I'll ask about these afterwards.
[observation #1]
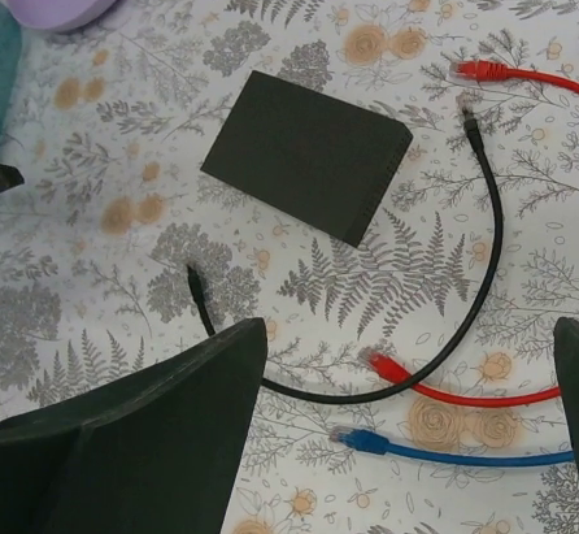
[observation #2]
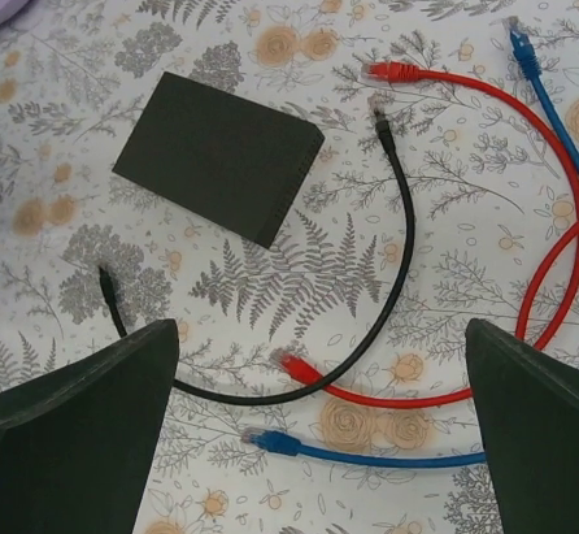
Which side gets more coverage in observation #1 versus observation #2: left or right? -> left
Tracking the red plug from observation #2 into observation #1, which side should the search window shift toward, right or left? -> right
